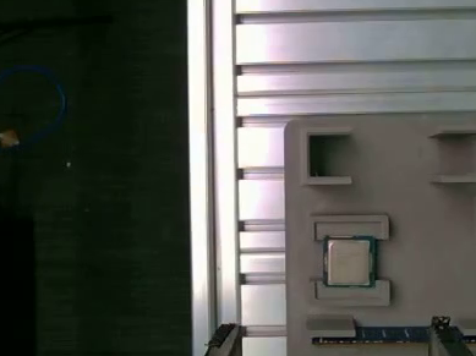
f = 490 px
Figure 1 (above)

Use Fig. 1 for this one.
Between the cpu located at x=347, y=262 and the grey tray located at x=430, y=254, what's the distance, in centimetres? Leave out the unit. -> 6.4
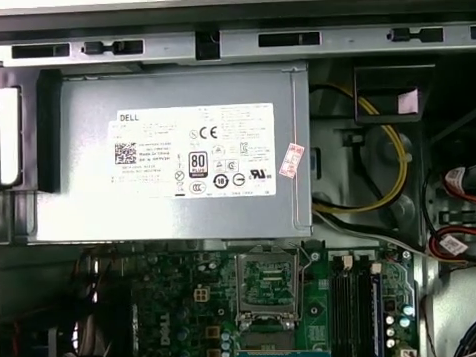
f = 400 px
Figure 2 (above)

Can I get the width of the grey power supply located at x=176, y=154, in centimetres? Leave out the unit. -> 7.8
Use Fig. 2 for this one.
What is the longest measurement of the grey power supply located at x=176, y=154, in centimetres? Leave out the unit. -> 11.6
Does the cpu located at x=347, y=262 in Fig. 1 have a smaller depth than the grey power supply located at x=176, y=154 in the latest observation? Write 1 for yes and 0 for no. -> 0
